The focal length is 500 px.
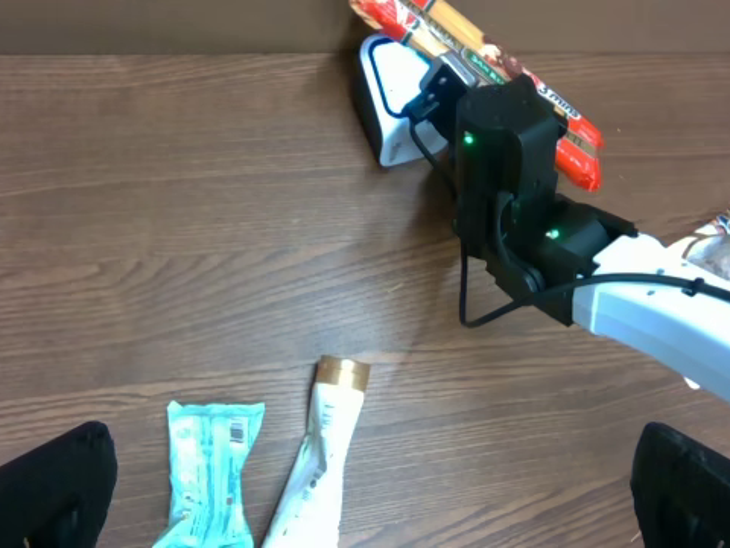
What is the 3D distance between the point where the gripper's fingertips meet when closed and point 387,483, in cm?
41.4

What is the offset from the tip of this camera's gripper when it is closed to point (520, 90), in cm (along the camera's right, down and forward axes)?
(11.6, -16.9, 26.8)

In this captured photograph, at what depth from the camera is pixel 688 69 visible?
723 millimetres

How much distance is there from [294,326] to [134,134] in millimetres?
277

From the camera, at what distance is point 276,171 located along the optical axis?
557 millimetres

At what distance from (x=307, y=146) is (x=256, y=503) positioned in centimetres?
37.9

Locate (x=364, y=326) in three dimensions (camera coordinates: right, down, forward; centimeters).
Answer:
(-0.1, 5.5, 51.8)

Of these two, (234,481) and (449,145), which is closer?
(234,481)

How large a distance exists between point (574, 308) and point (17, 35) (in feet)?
2.063

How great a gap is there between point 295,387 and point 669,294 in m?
0.331

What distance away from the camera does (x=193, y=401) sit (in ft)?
1.534

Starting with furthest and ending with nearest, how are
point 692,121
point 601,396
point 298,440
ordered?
point 692,121
point 601,396
point 298,440

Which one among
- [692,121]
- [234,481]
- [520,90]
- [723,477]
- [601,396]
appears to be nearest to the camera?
[723,477]

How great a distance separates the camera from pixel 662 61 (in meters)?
0.718

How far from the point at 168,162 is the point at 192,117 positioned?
0.203ft

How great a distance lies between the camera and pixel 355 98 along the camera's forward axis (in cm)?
60.4

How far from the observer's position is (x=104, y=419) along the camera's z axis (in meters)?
0.450

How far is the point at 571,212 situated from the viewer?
1.266ft

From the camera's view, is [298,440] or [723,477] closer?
[723,477]

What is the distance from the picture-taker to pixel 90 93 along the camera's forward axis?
54.8cm

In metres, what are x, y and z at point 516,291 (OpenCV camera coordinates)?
(0.117, 0.014, 0.383)

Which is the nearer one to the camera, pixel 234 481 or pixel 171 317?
pixel 234 481

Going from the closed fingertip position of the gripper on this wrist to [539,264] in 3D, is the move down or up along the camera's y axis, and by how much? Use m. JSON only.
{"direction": "up", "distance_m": 0.041}

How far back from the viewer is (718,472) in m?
0.070

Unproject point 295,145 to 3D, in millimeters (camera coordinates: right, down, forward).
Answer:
(-80, -148, 571)

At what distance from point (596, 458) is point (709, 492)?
516 mm

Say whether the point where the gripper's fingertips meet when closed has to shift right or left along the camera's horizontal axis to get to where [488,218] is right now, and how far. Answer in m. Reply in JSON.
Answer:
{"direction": "right", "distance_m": 0.098}
